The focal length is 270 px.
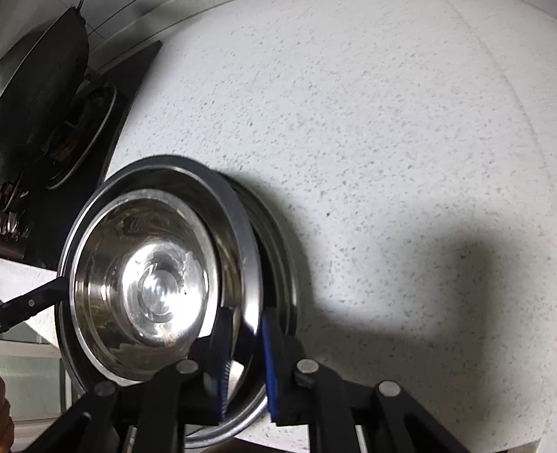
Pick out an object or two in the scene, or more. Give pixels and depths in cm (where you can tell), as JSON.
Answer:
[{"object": "steel lid", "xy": [17, 116]}, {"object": "bowl", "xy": [144, 282], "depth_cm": 17.6}]

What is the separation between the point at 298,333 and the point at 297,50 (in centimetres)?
25.2

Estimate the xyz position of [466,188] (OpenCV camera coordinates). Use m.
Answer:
(0.124, -0.027, 0.145)

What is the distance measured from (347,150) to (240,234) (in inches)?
3.98

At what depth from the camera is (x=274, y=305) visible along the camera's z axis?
0.454ft

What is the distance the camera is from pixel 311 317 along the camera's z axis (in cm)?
15.2

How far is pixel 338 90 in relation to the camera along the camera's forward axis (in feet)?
0.648

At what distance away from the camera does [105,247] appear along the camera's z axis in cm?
17.1

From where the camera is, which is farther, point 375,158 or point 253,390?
point 375,158

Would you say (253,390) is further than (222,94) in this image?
No

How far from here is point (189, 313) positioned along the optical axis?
161 mm

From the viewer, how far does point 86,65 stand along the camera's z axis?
10.01 inches

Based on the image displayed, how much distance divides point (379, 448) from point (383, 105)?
20.6 centimetres

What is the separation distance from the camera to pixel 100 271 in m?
0.170

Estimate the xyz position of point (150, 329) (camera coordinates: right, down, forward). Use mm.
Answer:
(-90, 72, 166)

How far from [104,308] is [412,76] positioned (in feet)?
1.011

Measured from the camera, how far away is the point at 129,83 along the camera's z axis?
325 millimetres
